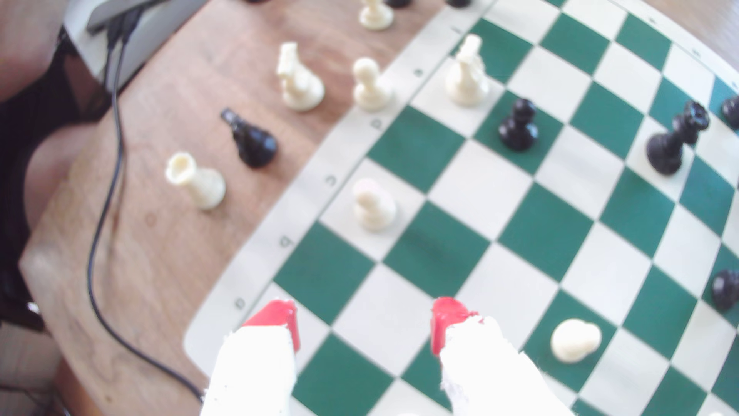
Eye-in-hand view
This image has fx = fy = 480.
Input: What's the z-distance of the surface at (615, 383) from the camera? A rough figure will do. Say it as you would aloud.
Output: seven inches
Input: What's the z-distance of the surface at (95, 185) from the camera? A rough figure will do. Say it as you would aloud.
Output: ten inches
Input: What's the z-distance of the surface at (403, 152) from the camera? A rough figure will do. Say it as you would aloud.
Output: nine inches
